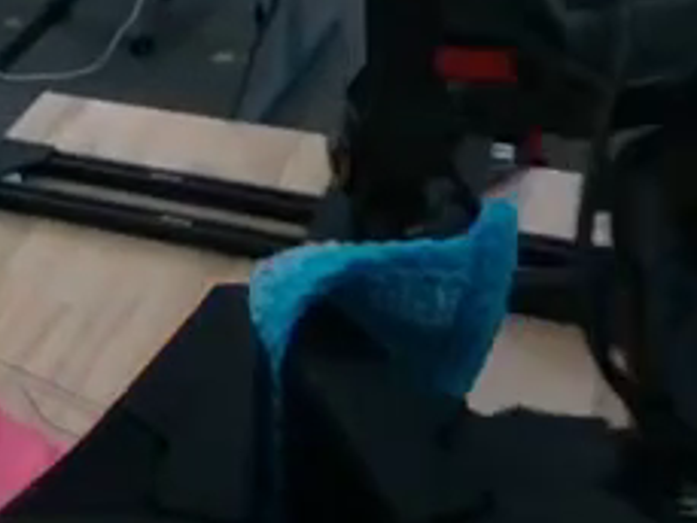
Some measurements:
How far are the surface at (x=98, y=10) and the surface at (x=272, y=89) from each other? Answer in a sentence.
The Euclidean distance from the surface at (x=98, y=10) to the surface at (x=272, y=89) measures 74.9 cm.

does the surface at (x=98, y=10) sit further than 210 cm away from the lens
Yes

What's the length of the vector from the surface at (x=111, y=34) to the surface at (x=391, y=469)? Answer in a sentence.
The surface at (x=391, y=469) lies at a distance from the surface at (x=111, y=34) of about 271.7 cm.

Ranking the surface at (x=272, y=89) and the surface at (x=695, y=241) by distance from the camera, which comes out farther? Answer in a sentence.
Depth comparison of the surface at (x=272, y=89) and the surface at (x=695, y=241): the farther is the surface at (x=272, y=89).

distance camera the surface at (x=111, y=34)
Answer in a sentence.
In camera coordinates, the surface at (x=111, y=34) has a depth of 262.6 cm.

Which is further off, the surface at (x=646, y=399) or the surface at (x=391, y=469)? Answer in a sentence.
When the surface at (x=646, y=399) and the surface at (x=391, y=469) are compared by camera distance, the farther is the surface at (x=646, y=399).

